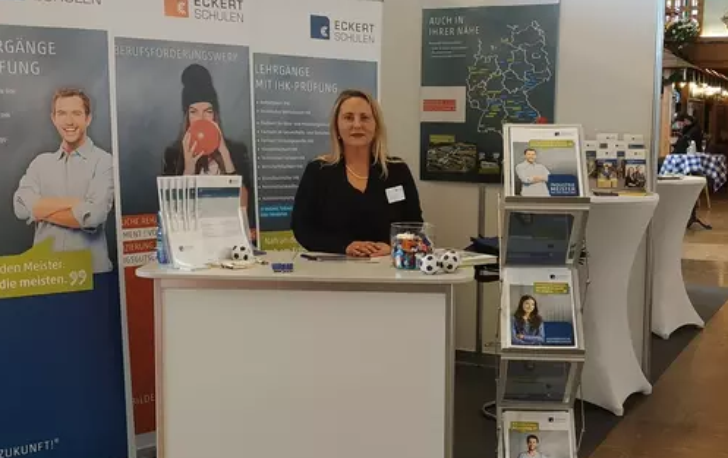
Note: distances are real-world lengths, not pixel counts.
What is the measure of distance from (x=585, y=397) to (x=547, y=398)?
1.68 m

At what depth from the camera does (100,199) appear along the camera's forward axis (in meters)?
3.13

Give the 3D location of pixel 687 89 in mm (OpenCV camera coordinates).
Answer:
(5609, -2411, 14468)

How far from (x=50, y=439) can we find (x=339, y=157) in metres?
1.45

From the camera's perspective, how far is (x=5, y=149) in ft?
9.67

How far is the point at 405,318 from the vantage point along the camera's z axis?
2.48m

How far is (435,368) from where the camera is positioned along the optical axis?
2.49 m

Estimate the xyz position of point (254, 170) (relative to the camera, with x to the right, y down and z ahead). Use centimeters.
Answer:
(-48, -26, 374)

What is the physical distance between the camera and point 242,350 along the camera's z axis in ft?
8.37

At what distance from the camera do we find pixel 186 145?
3.48 metres

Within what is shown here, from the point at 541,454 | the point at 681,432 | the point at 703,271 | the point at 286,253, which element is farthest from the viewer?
the point at 703,271

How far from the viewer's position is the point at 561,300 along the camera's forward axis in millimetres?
2425

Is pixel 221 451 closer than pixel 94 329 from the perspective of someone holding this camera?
Yes

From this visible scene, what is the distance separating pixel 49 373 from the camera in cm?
306

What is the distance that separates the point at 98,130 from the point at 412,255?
1.32 m

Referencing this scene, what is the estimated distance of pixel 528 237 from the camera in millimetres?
2484

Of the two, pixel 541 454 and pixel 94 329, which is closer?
pixel 541 454

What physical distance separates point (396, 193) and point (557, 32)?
1819 millimetres

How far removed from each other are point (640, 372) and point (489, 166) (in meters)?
1.41

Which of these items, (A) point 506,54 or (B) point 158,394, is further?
(A) point 506,54

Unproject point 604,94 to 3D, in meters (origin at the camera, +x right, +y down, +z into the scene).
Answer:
(1.28, -0.72, 4.48)

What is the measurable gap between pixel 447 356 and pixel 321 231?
101 centimetres

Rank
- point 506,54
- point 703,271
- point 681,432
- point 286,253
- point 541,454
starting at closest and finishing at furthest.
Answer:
1. point 541,454
2. point 286,253
3. point 681,432
4. point 506,54
5. point 703,271
